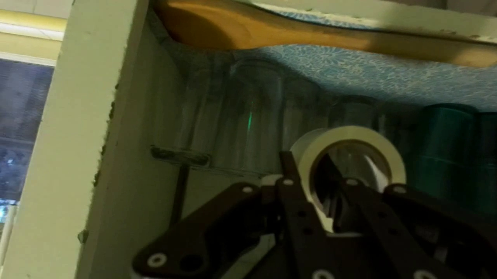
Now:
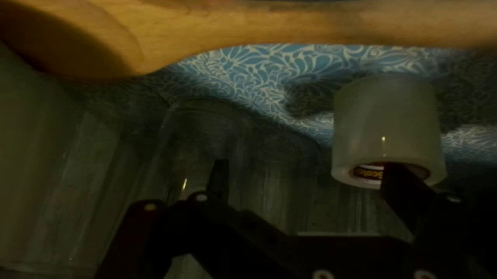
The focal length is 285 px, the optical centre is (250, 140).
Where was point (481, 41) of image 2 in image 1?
[410, 55]
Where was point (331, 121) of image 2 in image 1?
[332, 76]
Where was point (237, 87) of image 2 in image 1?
[284, 55]
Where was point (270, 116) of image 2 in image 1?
[297, 71]
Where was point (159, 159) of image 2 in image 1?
[231, 94]
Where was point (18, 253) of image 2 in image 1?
[166, 143]
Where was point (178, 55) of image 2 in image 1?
[268, 44]
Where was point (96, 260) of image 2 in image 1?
[202, 149]
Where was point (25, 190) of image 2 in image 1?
[160, 109]
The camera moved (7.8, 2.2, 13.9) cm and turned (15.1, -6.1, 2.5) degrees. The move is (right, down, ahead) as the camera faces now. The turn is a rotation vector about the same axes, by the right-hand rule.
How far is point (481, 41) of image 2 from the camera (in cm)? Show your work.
Same point in image 1: (410, 55)
Lens distortion: small
Without the rotation = (410, 55) rotated by (-15.1, 6.1, -2.5) degrees = (441, 122)
Shift in y = 122 − 41 = 81 px
Pixels from centre = 122 − 140 = -18 px
Depth = (focal length × move down − pixels from centre × move ahead) ÷ shift = (285 × 2.2 − (-18) × 13.9) ÷ 81 = (627 − (-250.2)) ÷ 81 = 877.2 ÷ 81 = 10.8 cm
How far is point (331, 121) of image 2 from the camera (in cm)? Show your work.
Same point in image 1: (332, 76)
Lens distortion: small
Without the rotation = (332, 76) rotated by (-15.1, 6.1, -2.5) degrees = (362, 147)
Shift in x = 362 − 331 = 31 px
Pixels from centre = 362 − 250 = 112 px
Depth = (focal length × move right − pixels from centre × move ahead) ÷ shift = (285 × 7.8 − 112 × 13.9) ÷ 31 = (2223 − 1556.8) ÷ 31 = 666.2 ÷ 31 = 21.5 cm
